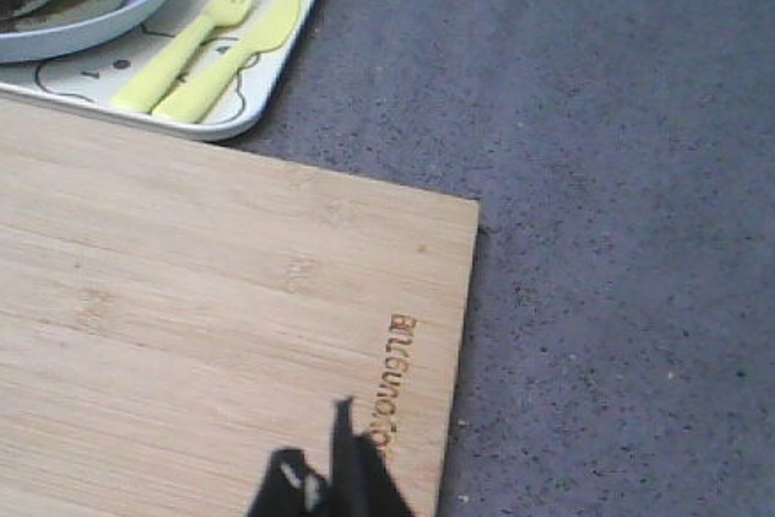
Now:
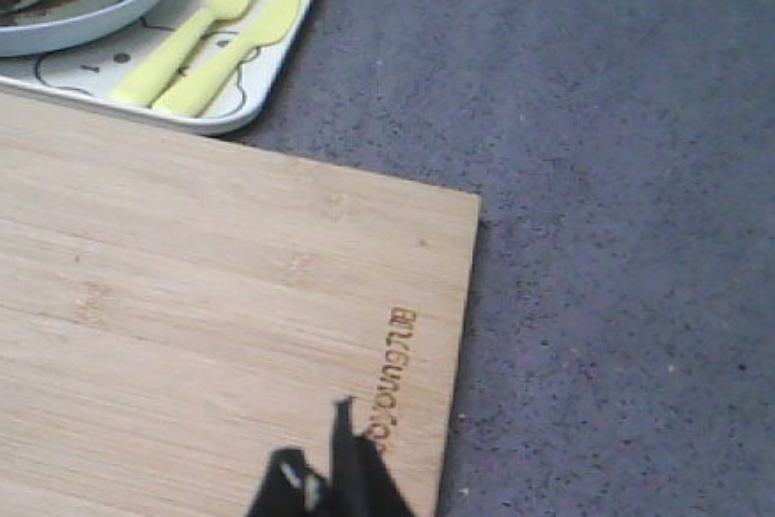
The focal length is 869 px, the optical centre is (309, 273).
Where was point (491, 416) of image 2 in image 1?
[490, 423]
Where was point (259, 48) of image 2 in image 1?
[258, 54]
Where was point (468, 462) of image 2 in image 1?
[467, 470]
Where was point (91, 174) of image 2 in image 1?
[91, 180]
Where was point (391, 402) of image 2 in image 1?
[391, 409]
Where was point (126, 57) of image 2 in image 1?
[126, 64]
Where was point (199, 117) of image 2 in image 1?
[198, 124]
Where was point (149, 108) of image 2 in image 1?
[148, 115]
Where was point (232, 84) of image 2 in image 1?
[232, 90]
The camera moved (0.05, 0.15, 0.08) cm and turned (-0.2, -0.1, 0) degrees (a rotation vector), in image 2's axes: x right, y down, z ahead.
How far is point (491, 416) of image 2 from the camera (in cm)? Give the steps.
Match in image 1: (490, 423)
Lens distortion: small
With the camera's turn undone = (490, 423) rotated by (0.2, 0.1, 0) degrees = (491, 420)
Disparity in y = 420 - 416 = 4 px, too small to triangulate
Depth: about 34.0 cm
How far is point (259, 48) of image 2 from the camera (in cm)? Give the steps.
Match in image 1: (258, 54)
Lens distortion: small
With the camera's turn undone = (258, 54) rotated by (0.2, 0.1, 0) degrees = (259, 51)
Disparity in y = 51 - 48 = 3 px, too small to triangulate
Depth: about 51.0 cm
